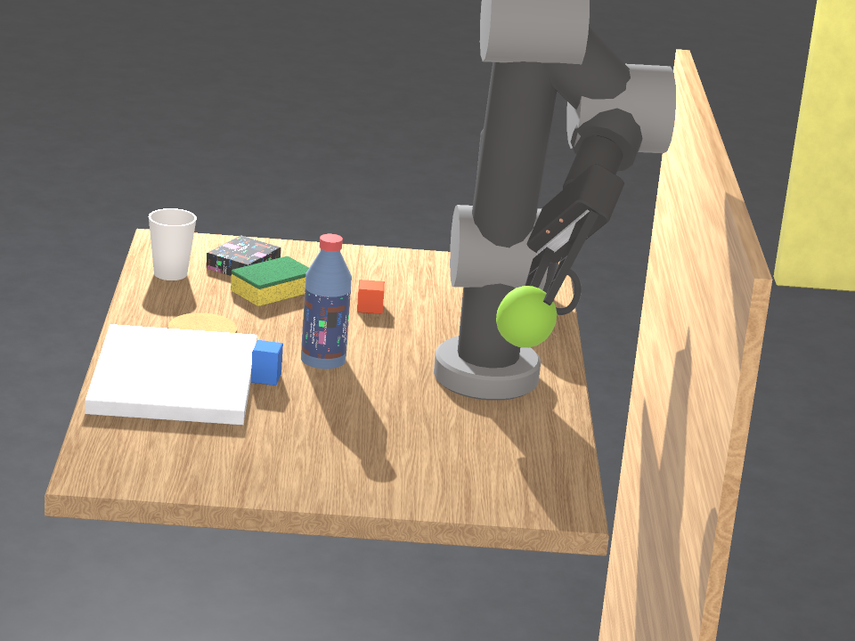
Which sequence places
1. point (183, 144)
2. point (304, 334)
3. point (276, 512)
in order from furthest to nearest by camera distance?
1. point (183, 144)
2. point (304, 334)
3. point (276, 512)

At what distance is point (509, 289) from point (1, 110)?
329.5 cm

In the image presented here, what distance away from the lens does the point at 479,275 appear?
2785 mm

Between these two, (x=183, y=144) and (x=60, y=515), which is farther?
(x=183, y=144)

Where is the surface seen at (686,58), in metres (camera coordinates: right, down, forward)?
(0.378, -0.383, 3.141)

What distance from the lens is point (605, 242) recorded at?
528.2 centimetres

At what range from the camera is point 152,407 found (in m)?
2.710

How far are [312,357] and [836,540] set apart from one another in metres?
1.493

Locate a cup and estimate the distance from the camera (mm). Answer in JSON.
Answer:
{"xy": [171, 242], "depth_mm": 3086}

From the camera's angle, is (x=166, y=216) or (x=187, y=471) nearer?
(x=187, y=471)

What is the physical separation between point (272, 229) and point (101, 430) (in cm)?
253.7

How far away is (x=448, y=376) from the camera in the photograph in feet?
9.350

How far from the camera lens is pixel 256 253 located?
3169 mm

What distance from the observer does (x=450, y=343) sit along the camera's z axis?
2913mm

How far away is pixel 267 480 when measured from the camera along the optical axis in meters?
2.596

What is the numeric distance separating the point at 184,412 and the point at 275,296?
39.7 centimetres

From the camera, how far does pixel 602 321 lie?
15.887 ft

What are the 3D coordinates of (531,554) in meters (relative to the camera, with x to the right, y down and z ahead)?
(0.187, 0.421, 3.875)
